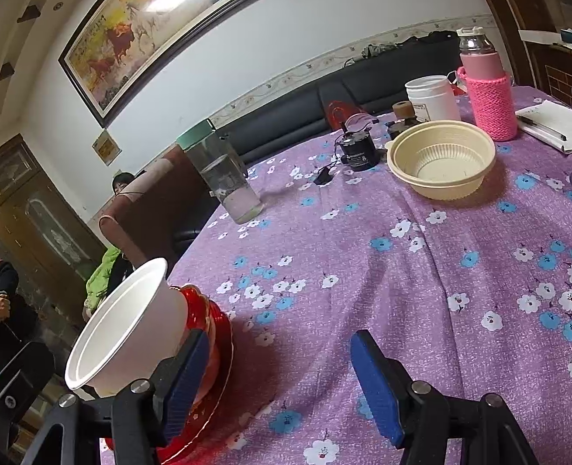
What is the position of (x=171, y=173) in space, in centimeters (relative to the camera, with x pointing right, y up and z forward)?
(-71.3, 38.5, 155.5)

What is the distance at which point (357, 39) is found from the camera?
51.11 inches

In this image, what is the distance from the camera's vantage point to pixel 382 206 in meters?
0.335

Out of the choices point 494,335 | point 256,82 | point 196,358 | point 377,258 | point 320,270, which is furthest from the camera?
point 256,82

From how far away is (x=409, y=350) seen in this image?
17.9 cm

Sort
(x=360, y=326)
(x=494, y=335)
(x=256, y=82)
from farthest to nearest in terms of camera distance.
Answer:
(x=256, y=82) > (x=360, y=326) > (x=494, y=335)

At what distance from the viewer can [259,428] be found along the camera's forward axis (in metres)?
0.169

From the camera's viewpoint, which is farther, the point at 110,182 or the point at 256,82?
the point at 110,182

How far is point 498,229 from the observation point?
0.703 ft

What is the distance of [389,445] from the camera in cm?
12.6

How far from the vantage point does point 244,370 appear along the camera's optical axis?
0.241m

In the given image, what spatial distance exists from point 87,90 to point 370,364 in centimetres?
276.9

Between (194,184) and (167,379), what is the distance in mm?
1778

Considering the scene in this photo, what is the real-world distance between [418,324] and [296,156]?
565mm

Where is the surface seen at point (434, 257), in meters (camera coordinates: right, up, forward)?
(0.147, -0.021, 0.235)

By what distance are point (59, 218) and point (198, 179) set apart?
2199 millimetres

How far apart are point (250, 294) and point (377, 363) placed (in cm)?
26.4

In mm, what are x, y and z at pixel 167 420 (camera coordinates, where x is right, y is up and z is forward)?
(-35, -55, 59)

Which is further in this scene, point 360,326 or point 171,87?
point 171,87

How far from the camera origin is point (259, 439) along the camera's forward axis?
0.165 m

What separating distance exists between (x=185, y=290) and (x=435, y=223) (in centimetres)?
27.8

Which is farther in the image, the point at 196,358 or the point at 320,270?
the point at 320,270

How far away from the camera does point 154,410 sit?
61 millimetres
